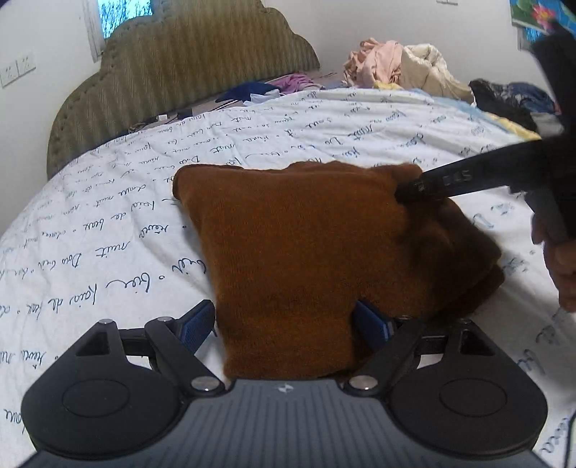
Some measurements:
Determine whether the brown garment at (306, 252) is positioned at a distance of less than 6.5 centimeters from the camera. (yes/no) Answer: no
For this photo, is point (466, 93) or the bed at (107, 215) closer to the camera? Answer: Closer: the bed at (107, 215)
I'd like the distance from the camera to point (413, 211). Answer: It's about 17.5 centimeters away.
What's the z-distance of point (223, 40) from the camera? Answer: Point (223, 40) sits about 121.3 centimeters away.
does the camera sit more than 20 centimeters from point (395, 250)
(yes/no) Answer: no
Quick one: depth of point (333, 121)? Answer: 46.0 centimeters, roughly.
